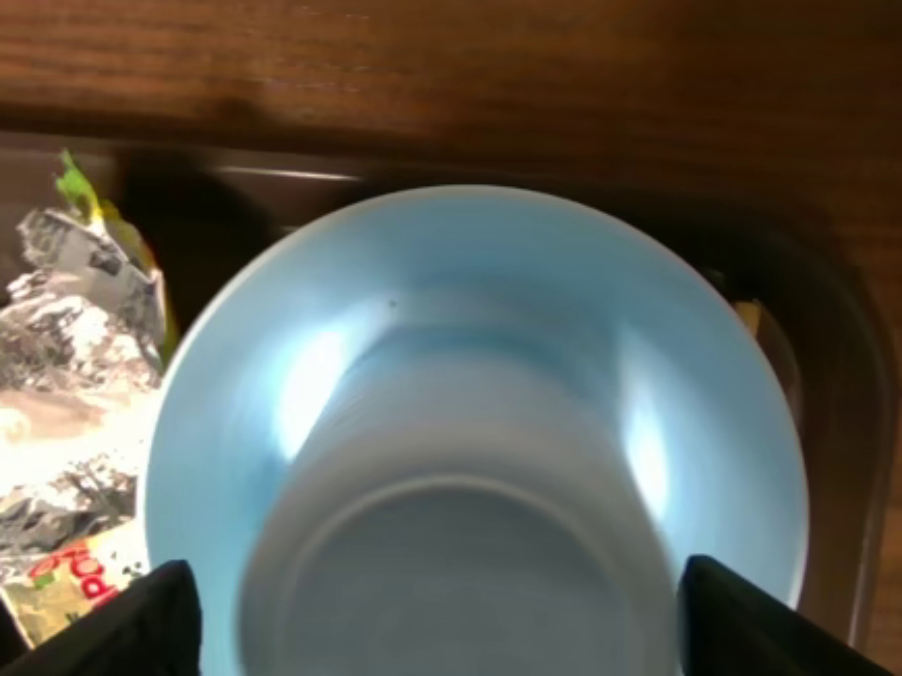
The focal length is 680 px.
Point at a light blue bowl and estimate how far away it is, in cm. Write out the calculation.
Pixel: (496, 272)
Opposite edges: (148, 466), (801, 466)
Span in the image = 801 - 148 = 653 px
Actual span ≈ 11.7 cm
Depth = focal length * actual span / span in the image = 680 * 11.7 / 653 = 12.2 cm
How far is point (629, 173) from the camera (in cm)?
16.4
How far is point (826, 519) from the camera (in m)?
0.164
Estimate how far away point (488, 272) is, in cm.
12.2
